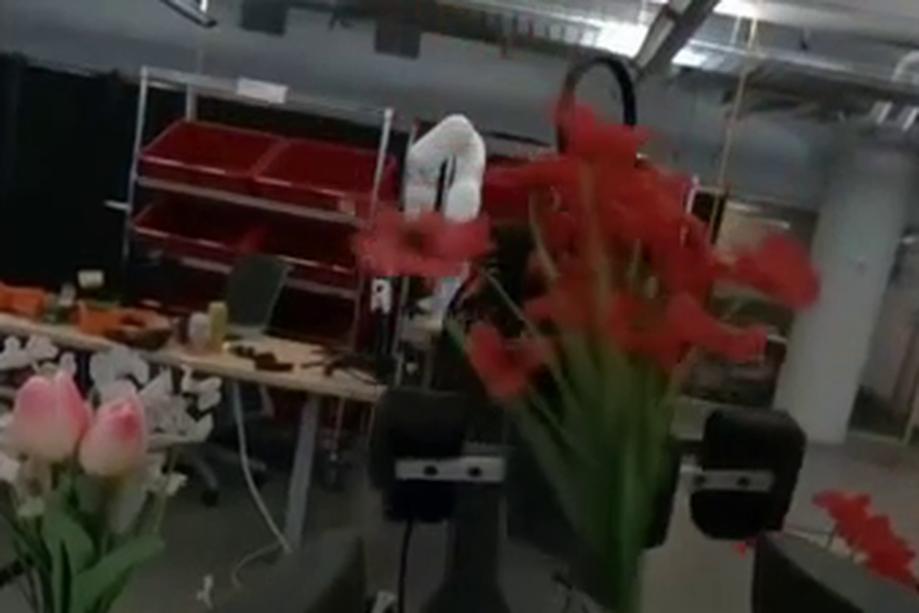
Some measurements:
**Quick check: fingertips to the pink tulip bud at (55,416), along the approach axis, how far, in cm?**
31.8 cm from the fingertips.

**Left of the end effector or right of it, where's the pink tulip bud at (55,416)?**
Left, judging by the image.

